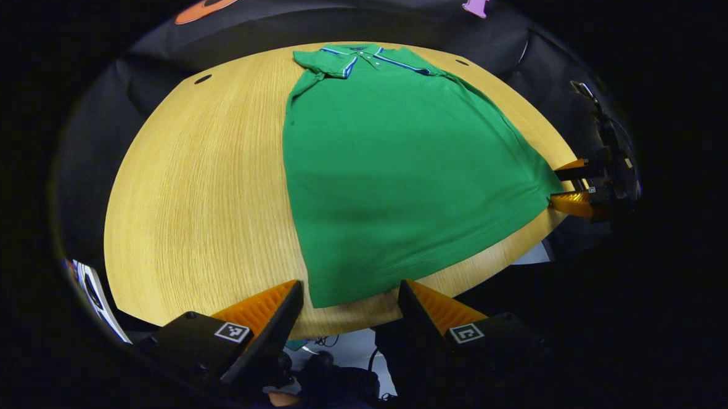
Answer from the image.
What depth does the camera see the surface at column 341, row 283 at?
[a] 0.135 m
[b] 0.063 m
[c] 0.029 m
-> a
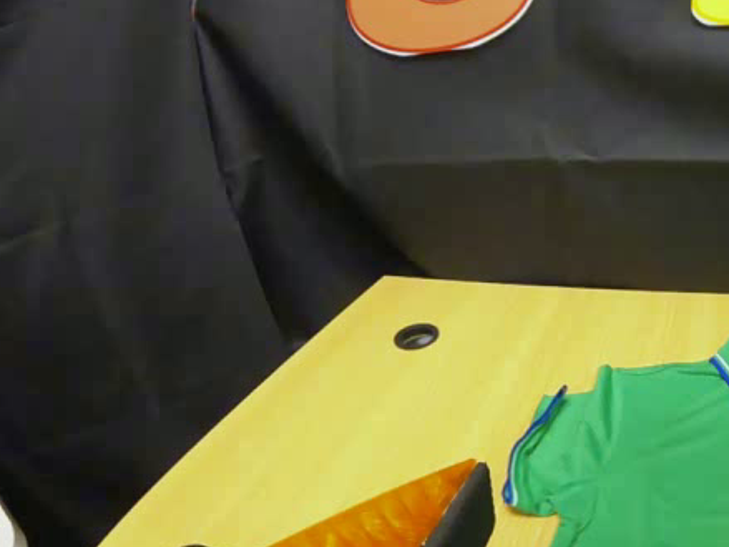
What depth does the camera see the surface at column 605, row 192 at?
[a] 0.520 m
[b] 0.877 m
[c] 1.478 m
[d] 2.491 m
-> a
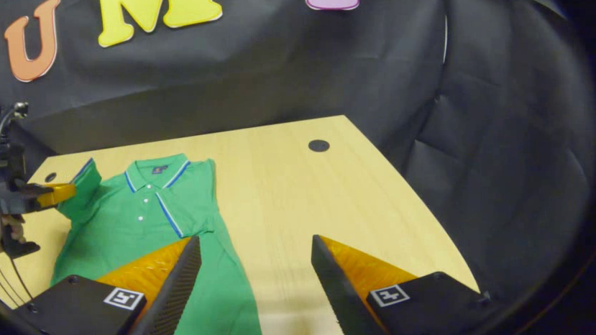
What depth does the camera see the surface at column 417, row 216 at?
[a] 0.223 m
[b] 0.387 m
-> b
